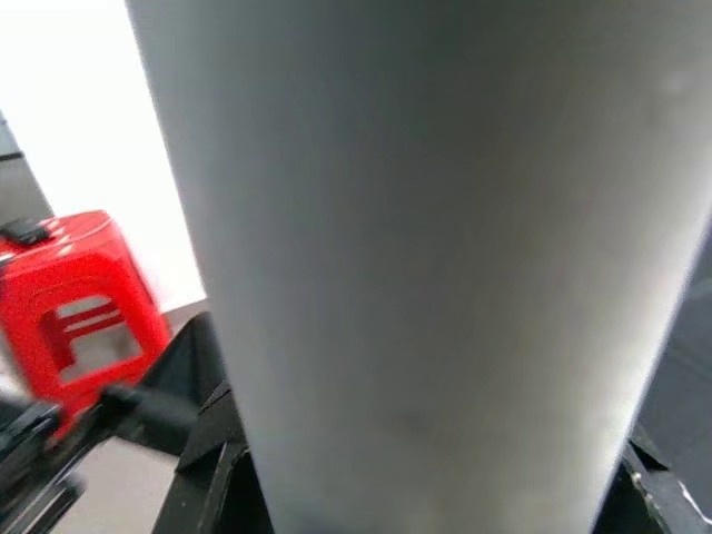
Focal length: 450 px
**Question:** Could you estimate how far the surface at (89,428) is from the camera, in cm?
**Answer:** It's 18.1 cm away.

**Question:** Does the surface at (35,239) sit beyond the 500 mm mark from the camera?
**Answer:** yes

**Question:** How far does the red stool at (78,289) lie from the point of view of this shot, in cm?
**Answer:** Around 89.9 cm.

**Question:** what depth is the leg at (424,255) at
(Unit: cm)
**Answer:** 4.1 cm from the camera.

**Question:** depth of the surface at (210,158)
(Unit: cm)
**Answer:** Around 4.1 cm.

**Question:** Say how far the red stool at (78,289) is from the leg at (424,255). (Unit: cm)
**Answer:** Roughly 102.8 cm in a straight line.

